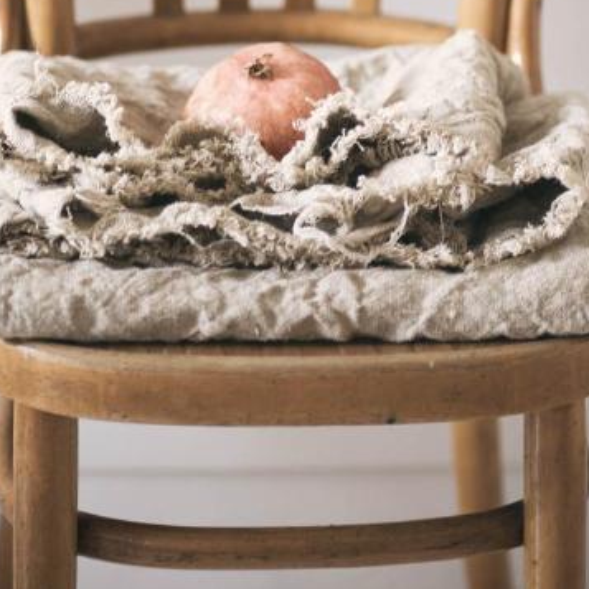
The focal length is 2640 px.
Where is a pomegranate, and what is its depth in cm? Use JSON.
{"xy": [263, 93], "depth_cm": 151.6}
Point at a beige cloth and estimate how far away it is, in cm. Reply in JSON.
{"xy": [289, 230], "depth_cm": 145.8}
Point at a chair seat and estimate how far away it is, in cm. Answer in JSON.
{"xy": [299, 376], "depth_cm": 140.3}
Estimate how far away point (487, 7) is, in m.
1.79
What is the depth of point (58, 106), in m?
1.50
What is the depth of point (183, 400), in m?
1.40
